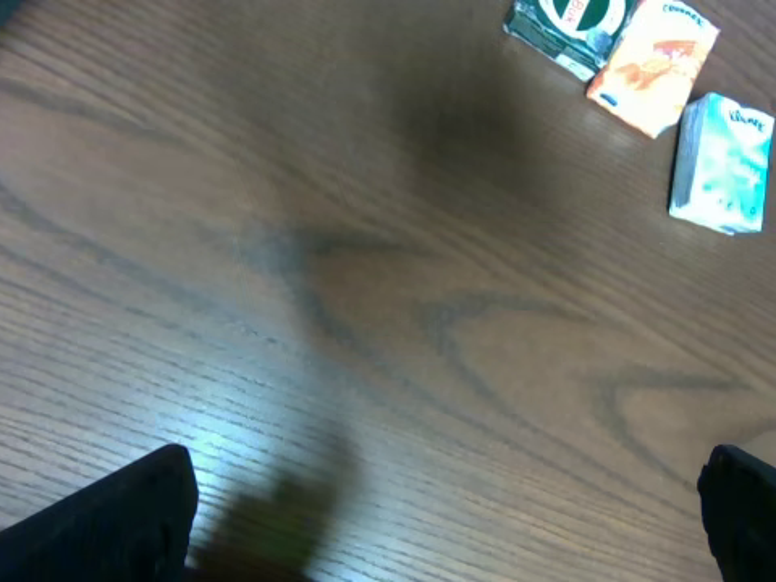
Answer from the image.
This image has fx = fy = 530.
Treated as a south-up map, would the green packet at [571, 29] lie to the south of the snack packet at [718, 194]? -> yes
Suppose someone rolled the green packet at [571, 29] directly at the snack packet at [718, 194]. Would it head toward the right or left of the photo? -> right
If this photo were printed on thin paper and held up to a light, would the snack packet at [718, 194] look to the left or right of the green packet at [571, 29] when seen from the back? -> left
